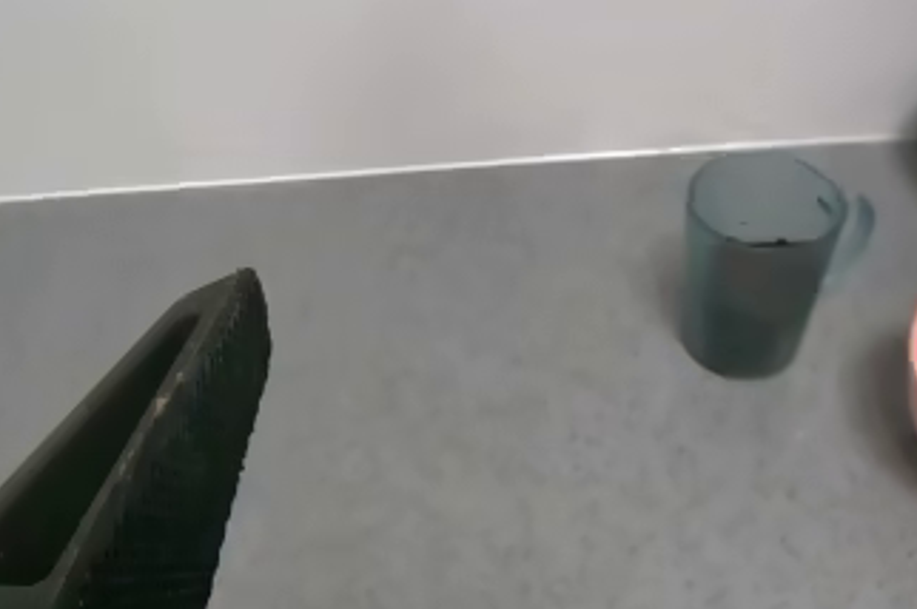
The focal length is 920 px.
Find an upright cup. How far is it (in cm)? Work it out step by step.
Pixel: (758, 266)
Edges: (692, 354), (805, 159)
Size in pixels = √((805 - 692)² + (354 - 159)²) = 225 px
Real size ≈ 12.7 cm
Depth = focal length · real size / size in pixels = 920 · 12.7 / 225 = 51.9 cm
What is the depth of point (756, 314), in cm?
50.5
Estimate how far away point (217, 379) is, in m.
0.103
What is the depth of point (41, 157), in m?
0.672
